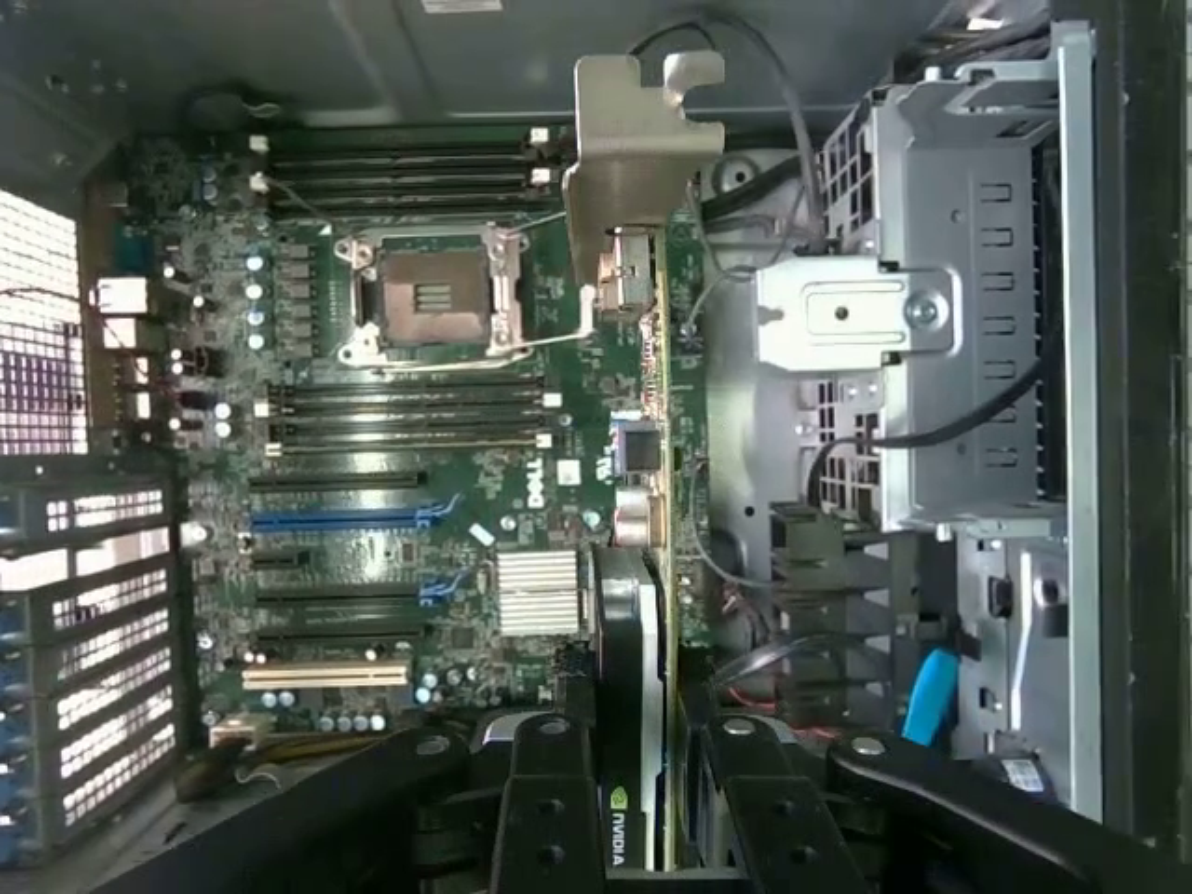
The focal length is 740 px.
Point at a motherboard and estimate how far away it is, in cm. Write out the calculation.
Position in the image: (412, 423)
Opposite edges: (396, 131), (413, 710)
Span in the image = sqrt((413 - 396)**2 + (710 - 131)**2) = 579 px
Actual span ~ 30.8 cm
Distance from the camera = focal length * actual span / span in the image = 740 * 30.8 / 579 = 39.4 cm
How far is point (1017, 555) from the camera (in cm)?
29.5
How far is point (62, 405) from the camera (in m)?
0.335
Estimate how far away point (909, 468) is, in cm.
31.6
